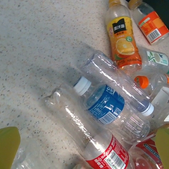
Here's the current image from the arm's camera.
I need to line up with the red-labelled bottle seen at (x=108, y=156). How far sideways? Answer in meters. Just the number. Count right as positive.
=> +0.032
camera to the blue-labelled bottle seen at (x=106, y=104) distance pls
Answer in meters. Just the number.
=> 0.227
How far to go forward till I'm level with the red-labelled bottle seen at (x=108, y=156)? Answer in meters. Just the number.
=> 0.064
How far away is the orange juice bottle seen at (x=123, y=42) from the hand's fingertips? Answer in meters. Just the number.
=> 0.260
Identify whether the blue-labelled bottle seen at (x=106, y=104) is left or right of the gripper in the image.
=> right
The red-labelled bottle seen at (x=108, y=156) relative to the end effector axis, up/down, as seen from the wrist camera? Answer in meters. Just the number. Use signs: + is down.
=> +0.115
